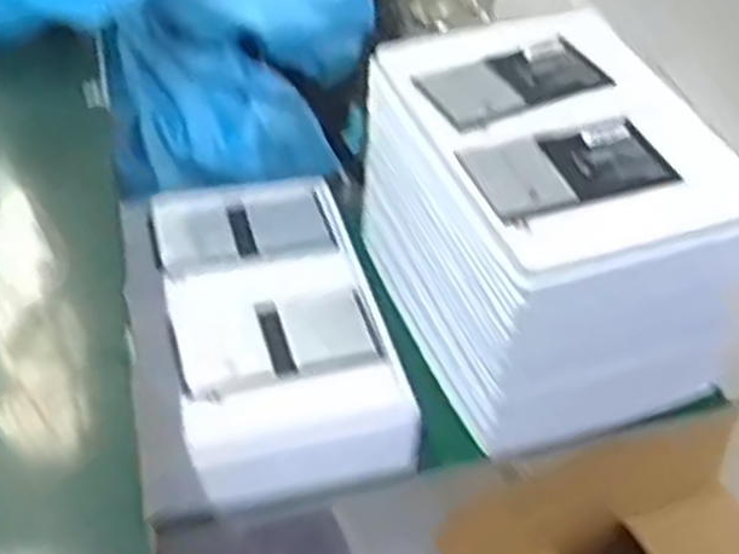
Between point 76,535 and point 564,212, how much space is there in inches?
17.04

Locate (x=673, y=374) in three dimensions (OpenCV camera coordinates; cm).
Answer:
(28.9, 9.3, 91.5)

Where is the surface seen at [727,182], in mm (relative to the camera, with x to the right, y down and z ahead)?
(294, -78, 788)

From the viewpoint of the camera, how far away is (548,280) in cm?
72.4

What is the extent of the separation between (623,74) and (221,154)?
44.3cm

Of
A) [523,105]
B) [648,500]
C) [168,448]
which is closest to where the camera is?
[168,448]

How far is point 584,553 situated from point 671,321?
279 mm

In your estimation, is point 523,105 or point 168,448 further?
point 523,105

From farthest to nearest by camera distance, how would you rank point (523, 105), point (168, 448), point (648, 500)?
point (648, 500)
point (523, 105)
point (168, 448)

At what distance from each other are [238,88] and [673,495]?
642 millimetres

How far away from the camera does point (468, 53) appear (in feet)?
3.071

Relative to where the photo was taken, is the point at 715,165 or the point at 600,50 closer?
the point at 715,165

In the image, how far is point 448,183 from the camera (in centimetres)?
80.7

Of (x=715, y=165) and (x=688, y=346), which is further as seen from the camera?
(x=688, y=346)

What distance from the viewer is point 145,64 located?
107.1cm

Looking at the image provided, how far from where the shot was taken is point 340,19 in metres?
1.055

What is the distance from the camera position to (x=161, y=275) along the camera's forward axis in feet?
3.014

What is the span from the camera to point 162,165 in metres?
1.088

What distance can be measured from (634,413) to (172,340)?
0.438 m

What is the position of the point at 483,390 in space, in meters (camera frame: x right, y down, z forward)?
(0.100, 0.100, 0.853)

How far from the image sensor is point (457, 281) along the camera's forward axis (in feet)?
2.786

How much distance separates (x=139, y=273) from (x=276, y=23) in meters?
0.300

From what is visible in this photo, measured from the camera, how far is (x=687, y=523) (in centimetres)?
97.7
